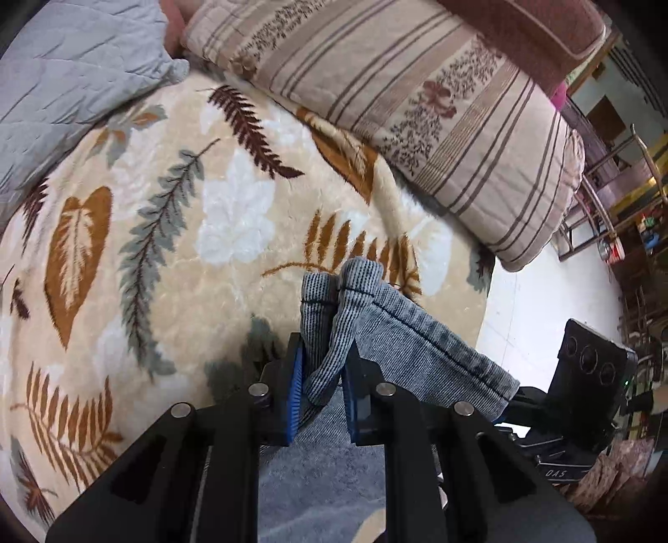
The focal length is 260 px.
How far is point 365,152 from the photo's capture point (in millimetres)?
295

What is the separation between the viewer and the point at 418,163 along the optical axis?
0.283 meters

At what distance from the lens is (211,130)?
0.286 m

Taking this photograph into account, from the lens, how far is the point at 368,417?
74 mm

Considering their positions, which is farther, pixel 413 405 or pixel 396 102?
pixel 396 102

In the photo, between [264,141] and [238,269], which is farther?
[264,141]

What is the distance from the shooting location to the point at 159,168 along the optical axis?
0.249 meters

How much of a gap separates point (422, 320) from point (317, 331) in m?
0.060

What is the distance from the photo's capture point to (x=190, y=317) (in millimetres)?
203

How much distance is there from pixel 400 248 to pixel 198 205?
0.725 ft

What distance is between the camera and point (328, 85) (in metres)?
0.281

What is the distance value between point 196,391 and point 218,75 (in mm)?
477

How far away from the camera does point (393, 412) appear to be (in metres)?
0.070

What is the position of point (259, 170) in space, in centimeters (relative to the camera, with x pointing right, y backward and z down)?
(-7.0, -27.1, -11.8)

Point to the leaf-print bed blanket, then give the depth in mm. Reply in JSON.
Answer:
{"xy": [175, 217], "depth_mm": 232}

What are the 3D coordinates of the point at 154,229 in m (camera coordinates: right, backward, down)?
(-0.171, -0.222, -0.046)

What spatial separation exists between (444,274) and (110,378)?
36.6cm

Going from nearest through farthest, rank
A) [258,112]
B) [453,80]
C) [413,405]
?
[413,405]
[453,80]
[258,112]
